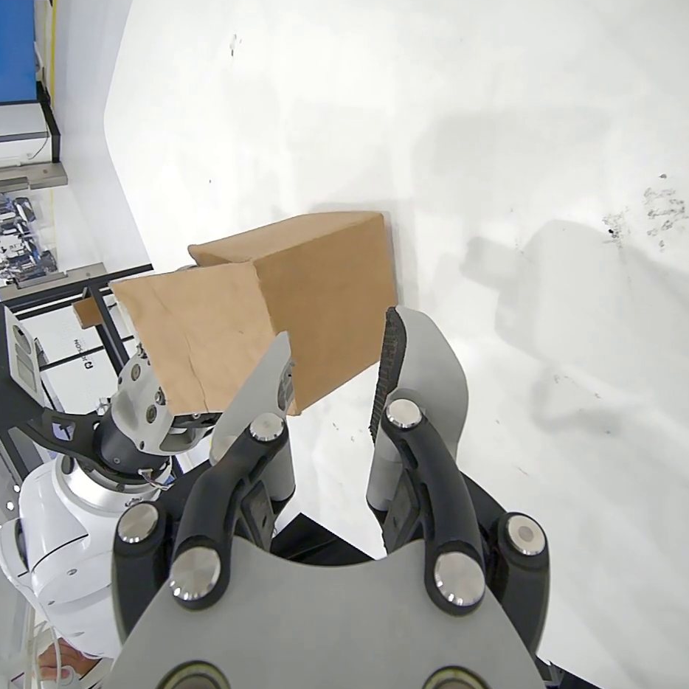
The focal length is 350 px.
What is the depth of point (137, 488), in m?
0.254
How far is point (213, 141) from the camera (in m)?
0.297
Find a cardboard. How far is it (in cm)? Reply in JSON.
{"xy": [315, 277], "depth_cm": 16.0}
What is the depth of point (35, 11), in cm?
257.8
